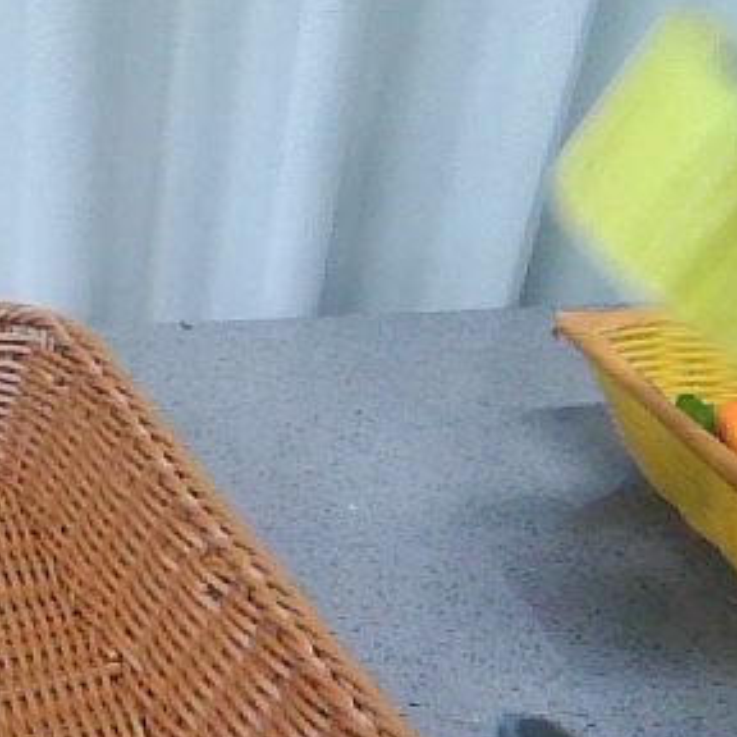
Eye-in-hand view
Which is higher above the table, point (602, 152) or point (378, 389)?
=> point (602, 152)
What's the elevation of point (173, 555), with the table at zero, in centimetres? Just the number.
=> 4.7
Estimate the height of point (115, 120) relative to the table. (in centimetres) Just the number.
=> 8.7
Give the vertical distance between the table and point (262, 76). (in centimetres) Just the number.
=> 11.2
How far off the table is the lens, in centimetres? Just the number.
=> 27.7
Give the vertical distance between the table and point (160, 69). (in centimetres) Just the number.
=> 10.9
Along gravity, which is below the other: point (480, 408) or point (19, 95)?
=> point (480, 408)
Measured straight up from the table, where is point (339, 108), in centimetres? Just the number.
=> 10.2
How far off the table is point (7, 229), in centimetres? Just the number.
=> 3.2
